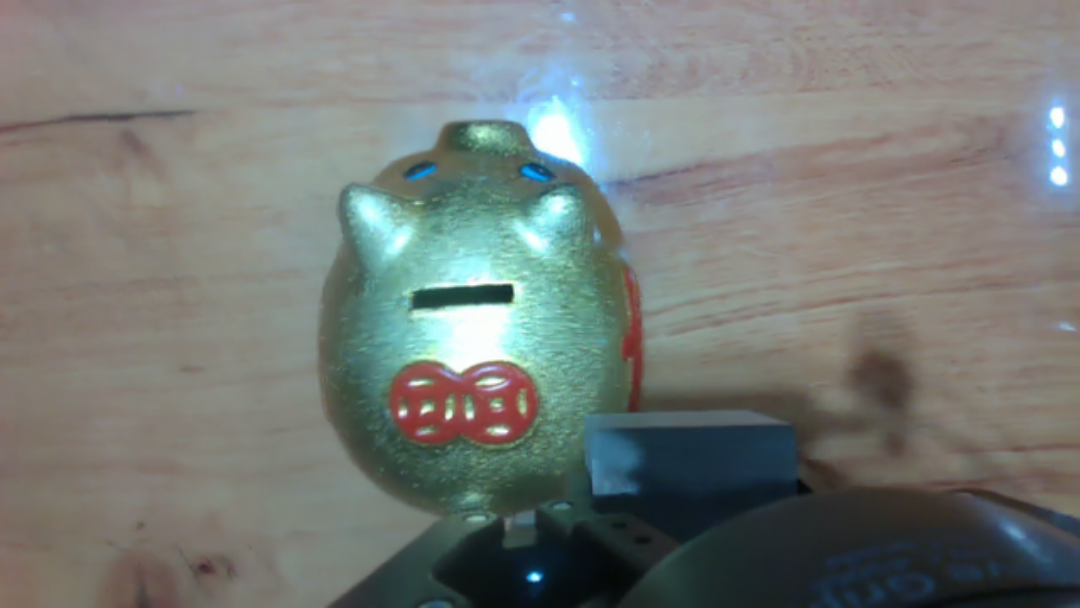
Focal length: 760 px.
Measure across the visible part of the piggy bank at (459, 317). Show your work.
True size ≈ 12.1 cm
Edges: (321, 317), (640, 317)
Apparent size = 640 - 321 = 319 px
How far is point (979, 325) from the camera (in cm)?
37.2
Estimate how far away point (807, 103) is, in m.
0.370
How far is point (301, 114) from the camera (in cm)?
37.7
